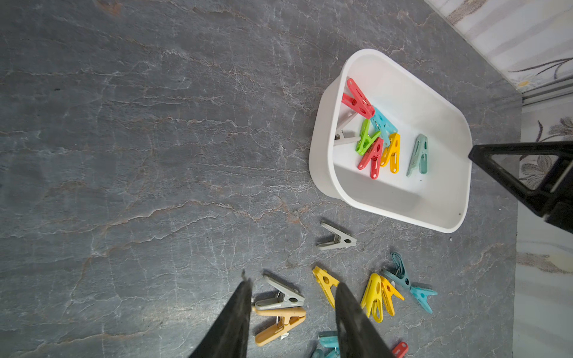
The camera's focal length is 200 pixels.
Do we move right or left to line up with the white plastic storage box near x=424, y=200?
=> right
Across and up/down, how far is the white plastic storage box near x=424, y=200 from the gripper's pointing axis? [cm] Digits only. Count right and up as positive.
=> (21.5, -8.8)
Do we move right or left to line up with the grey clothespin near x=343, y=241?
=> right
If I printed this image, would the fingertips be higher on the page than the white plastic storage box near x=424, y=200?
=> no
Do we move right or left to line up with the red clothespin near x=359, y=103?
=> right
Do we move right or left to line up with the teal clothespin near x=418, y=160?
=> right
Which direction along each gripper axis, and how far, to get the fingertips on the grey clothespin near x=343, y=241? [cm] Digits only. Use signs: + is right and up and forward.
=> (6.6, -9.5, 12.9)
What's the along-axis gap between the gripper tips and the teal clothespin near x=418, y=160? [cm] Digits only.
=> 23.6
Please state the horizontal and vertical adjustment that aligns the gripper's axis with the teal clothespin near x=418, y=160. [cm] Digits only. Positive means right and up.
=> (20.6, -3.6)
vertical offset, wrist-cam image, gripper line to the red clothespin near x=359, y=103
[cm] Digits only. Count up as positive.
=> 5.1
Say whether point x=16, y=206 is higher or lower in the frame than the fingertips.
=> higher
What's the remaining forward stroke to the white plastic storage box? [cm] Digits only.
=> 20.7
